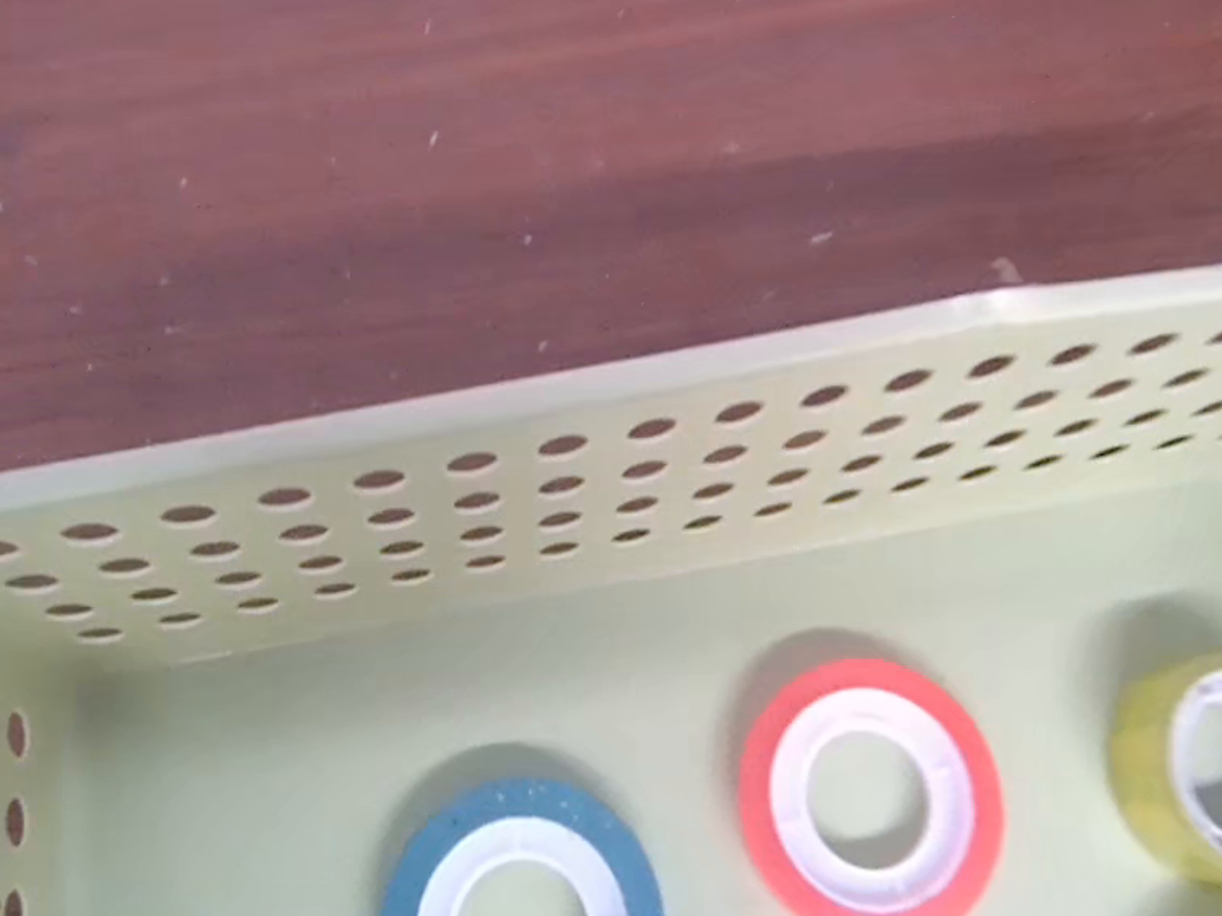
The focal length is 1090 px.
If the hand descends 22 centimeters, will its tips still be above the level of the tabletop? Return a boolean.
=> False
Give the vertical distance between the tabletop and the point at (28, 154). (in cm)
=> Its height is 0.0 centimeters.
